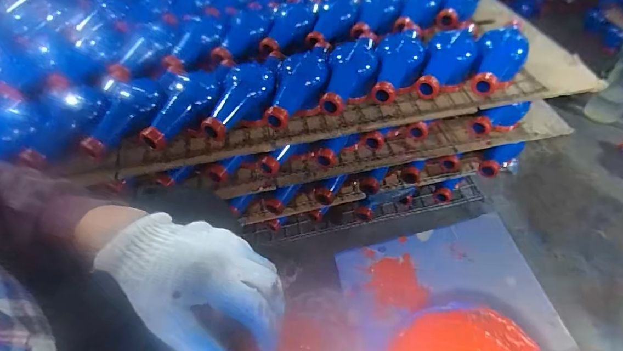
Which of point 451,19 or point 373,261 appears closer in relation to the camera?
point 373,261

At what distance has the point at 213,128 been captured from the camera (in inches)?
22.53

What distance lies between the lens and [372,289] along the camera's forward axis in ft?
1.715

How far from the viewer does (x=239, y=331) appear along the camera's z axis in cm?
68.0

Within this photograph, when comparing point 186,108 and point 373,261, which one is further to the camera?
point 186,108

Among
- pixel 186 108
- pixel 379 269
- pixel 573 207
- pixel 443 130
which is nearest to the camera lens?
pixel 379 269

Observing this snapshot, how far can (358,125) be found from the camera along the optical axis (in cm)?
64.7

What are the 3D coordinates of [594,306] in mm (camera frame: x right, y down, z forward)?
(566, 263, 735)

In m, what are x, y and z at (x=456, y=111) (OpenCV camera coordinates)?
(0.261, -0.115, 0.663)

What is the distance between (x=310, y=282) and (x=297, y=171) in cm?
24.1

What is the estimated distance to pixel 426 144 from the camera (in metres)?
0.745

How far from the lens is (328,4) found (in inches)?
31.64

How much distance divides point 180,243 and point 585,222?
902mm

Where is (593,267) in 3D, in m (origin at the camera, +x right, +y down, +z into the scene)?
(0.594, 0.194, 0.774)

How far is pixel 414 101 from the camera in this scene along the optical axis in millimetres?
685

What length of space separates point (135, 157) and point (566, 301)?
2.897ft

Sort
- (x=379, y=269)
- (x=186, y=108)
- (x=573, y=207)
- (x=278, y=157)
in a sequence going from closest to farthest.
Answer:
(x=379, y=269)
(x=186, y=108)
(x=278, y=157)
(x=573, y=207)

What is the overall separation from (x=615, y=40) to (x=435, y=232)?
118.7 centimetres

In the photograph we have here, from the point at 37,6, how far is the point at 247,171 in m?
0.660

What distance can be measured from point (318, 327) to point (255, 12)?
0.656 m

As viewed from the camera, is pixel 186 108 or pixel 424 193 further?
pixel 424 193

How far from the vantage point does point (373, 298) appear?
519mm

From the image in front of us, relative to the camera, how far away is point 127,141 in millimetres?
631
